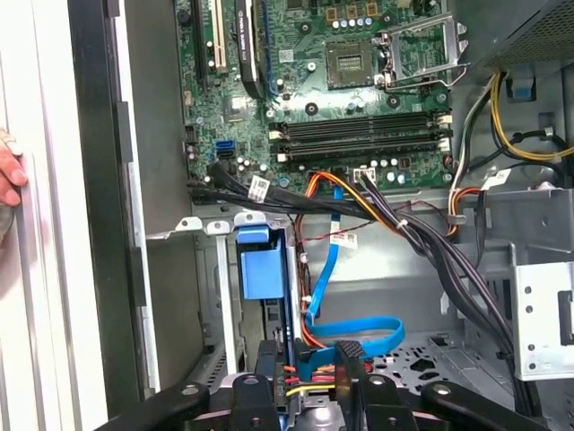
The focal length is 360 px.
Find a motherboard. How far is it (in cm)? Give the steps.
Pixel: (288, 99)
Edges: (182, 96), (448, 96)
Apparent size = 448 - 182 = 266 px
Actual size ≈ 24.5 cm
Distance = focal length · actual size / apparent size = 360 · 24.5 / 266 = 33.2 cm
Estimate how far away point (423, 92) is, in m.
0.32
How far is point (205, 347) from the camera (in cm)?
34.9
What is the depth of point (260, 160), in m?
0.33
